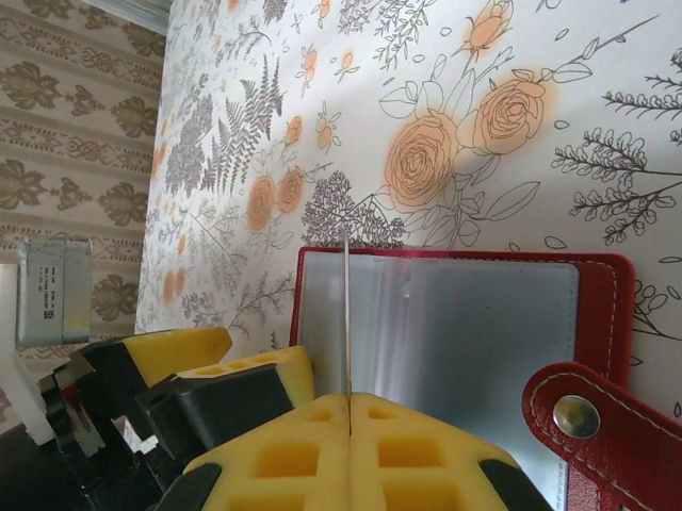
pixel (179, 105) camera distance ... 50.6 centimetres
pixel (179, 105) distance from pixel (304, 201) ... 35.2 centimetres
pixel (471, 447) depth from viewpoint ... 6.6 centimetres
